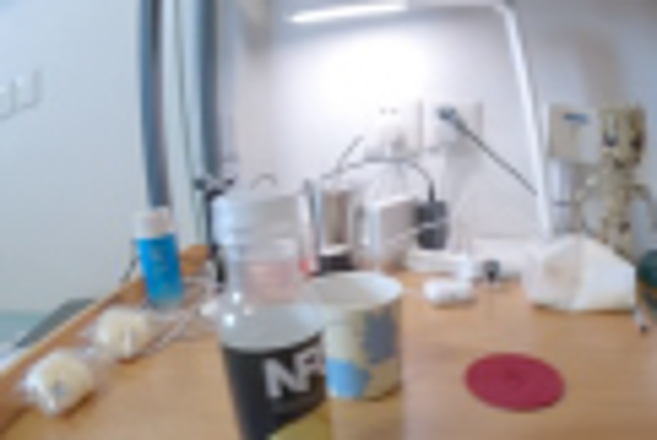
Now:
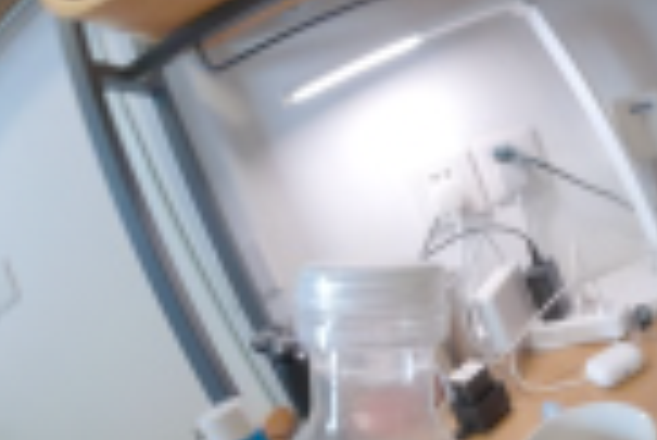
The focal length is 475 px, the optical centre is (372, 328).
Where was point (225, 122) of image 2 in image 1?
[246, 18]
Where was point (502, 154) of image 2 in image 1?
[443, 113]
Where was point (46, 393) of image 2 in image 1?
[27, 188]
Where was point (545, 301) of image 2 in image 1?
[420, 225]
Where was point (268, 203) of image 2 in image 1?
[254, 89]
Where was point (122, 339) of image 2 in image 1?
[105, 159]
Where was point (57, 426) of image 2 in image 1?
[26, 218]
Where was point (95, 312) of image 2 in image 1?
[92, 131]
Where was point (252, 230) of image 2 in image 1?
[234, 105]
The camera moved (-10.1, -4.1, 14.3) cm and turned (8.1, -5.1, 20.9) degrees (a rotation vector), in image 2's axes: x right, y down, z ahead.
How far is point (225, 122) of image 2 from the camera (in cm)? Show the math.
In image 1: (246, 18)
Lens distortion: too large to triangulate
Depth ≈ 57.5 cm
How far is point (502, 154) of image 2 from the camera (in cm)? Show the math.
In image 1: (443, 113)
Lens distortion: too large to triangulate
Depth ≈ 54.0 cm
